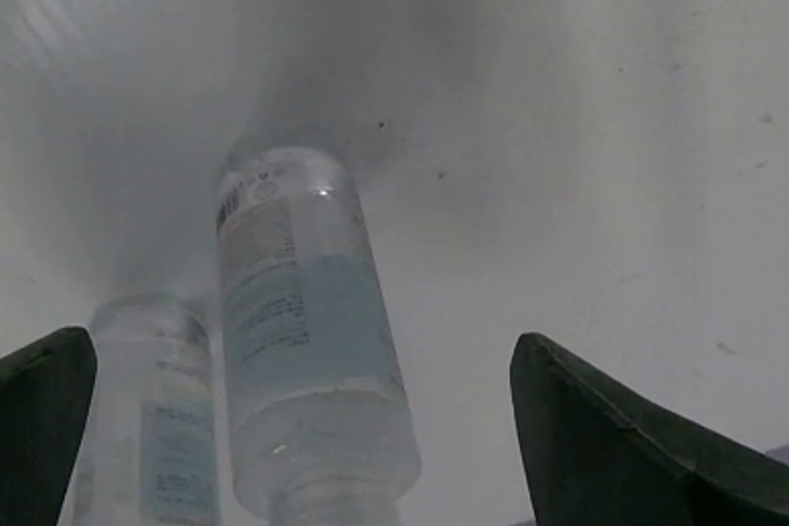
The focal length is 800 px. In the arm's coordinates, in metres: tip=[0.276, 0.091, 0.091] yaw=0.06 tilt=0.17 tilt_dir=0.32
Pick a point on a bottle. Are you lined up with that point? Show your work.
Bottle: at (322, 437)
Where the gripper would land: (257, 91)
Offset right in the image ≈ 0.002 m
Offset up in the image ≈ -0.018 m
Image right, in the arm's axes = (cos(yaw), sin(yaw)) = (cos(0.06), sin(0.06)) = (0.998, 0.060)
Image up, in the arm's axes = (-sin(yaw), cos(yaw)) = (-0.060, 0.998)
Move = offset right × image right + offset up × image up = 0.002 × (0.998, 0.060) + (-0.018) × (-0.060, 0.998) = (0.003, -0.018) m
New position = tip + move = (0.276, 0.091) + (0.003, -0.018) = (0.279, 0.073) m
Length of the move = √(0.003² + (-0.018)²) = 0.018 m
Lined up (within 0.02 m)? 0.018 < 0.02, so yes
